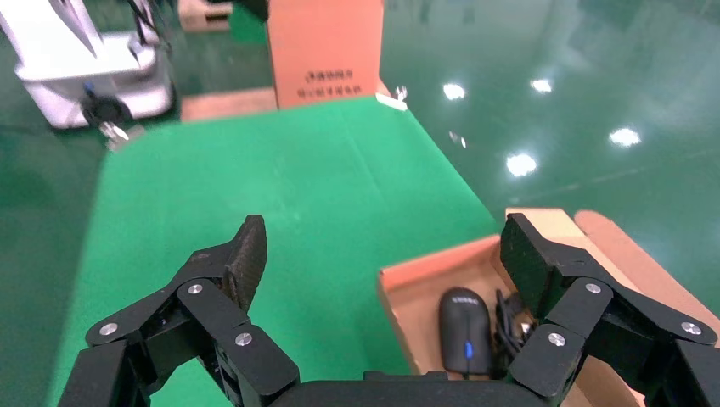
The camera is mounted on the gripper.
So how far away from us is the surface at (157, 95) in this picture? Maybe 73.1 inches.
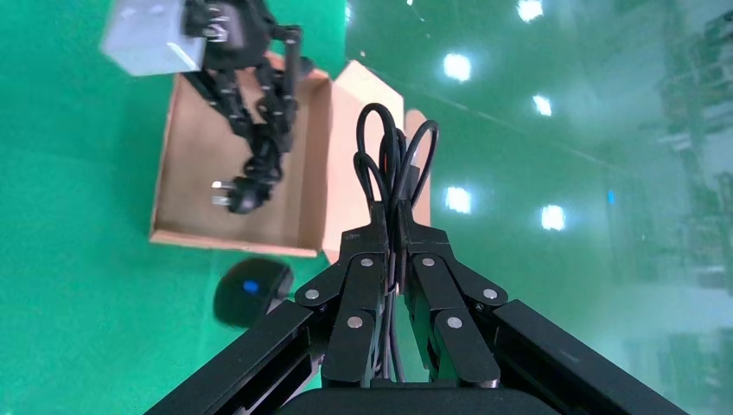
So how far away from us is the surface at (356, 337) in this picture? Maybe 3.3 inches.
